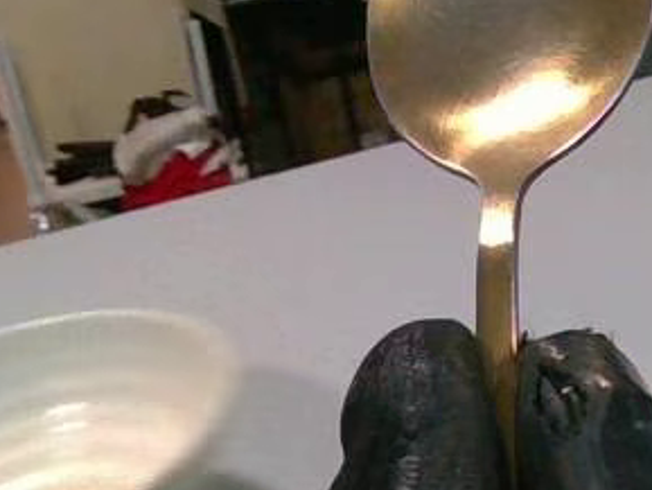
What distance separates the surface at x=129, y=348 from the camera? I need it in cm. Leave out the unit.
36.2
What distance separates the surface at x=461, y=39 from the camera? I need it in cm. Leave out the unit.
12.8
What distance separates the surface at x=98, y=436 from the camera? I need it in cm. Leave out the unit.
35.9
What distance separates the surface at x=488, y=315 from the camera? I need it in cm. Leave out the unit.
11.3
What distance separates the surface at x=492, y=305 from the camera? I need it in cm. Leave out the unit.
11.3
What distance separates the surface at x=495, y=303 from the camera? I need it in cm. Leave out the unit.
11.3
